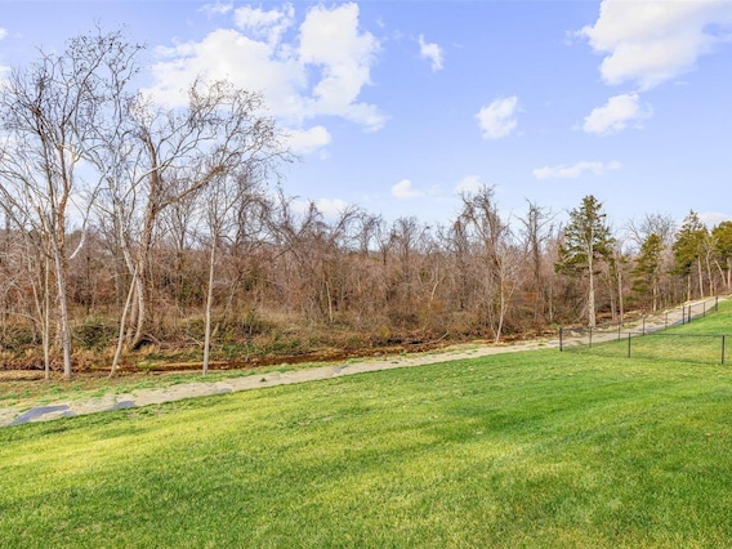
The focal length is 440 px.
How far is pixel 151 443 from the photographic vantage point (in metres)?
5.81

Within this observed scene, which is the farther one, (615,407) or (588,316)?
(588,316)

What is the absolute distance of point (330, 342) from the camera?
2511 centimetres

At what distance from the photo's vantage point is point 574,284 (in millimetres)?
37966

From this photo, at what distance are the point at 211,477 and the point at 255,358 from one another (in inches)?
688

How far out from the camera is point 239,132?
49.7ft

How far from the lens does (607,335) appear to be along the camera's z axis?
71.5 ft

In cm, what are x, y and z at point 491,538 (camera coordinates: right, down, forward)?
(87, 184, 311)

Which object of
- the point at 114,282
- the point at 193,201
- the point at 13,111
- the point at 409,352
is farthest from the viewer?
the point at 114,282

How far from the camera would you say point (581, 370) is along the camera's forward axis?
11.0 meters

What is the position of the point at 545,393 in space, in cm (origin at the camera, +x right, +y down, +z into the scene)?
(316, 210, 791)

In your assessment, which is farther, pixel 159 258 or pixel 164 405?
pixel 159 258

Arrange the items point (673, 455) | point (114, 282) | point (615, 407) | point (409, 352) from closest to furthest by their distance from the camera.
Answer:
1. point (673, 455)
2. point (615, 407)
3. point (409, 352)
4. point (114, 282)

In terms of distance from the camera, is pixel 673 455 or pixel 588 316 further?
pixel 588 316

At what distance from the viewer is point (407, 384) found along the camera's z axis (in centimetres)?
1017

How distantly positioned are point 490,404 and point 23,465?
645 centimetres

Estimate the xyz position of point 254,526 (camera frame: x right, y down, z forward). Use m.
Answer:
(-0.87, 1.96, 3.41)

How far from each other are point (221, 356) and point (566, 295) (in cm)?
2953

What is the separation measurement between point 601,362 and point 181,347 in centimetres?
1802

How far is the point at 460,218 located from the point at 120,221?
2084 cm

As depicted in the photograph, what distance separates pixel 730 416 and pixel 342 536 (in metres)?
5.17

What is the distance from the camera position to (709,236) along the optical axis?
1793 inches

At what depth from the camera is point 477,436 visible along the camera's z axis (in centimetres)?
553
